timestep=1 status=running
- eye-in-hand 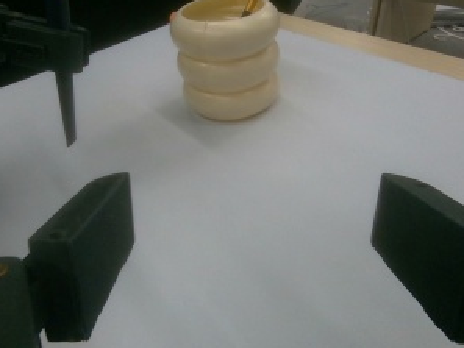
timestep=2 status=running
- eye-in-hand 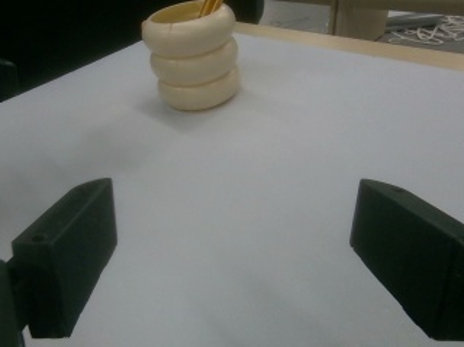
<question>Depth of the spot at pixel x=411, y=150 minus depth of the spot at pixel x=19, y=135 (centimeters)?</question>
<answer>around -9.5 centimetres</answer>
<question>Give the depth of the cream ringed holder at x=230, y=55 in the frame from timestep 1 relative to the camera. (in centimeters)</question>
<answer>around 29.4 centimetres</answer>
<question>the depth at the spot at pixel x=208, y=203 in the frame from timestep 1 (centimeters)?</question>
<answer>around 26.9 centimetres</answer>
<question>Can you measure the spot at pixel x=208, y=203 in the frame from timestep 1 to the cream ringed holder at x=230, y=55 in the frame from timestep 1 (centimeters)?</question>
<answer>around 13.0 centimetres</answer>
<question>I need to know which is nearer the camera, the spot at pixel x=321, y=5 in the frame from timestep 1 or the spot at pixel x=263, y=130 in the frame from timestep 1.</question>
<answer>the spot at pixel x=263, y=130 in the frame from timestep 1</answer>
